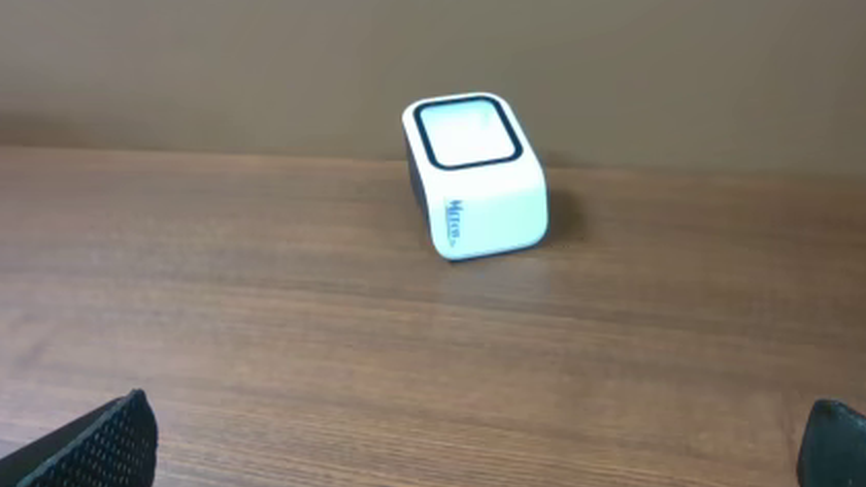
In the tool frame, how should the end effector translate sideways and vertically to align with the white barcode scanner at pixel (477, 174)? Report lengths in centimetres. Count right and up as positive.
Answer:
-0.3, -12.2
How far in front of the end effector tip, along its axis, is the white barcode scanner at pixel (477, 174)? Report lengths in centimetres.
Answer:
37.1
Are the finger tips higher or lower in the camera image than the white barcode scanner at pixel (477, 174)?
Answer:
lower
